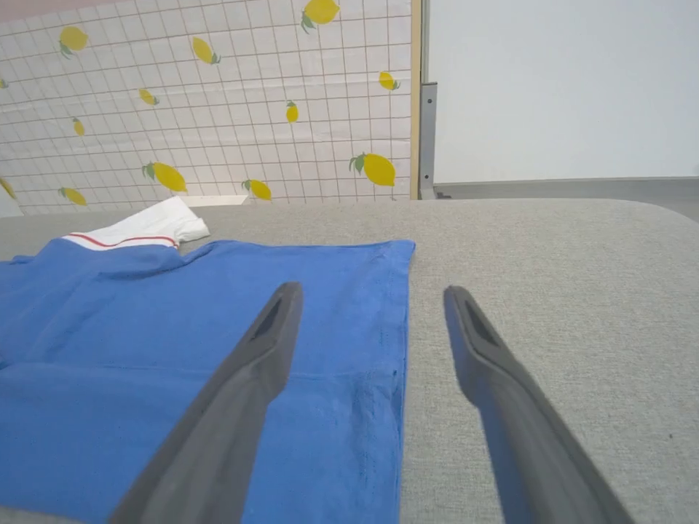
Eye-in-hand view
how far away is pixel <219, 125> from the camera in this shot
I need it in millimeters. 818mm.
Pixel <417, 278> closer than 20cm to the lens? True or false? False.
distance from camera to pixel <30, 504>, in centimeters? 18.0cm.
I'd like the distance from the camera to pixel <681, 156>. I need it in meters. 0.861m.
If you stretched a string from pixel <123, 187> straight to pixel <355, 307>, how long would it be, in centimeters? 93.5cm.
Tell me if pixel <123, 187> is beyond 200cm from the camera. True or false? False.
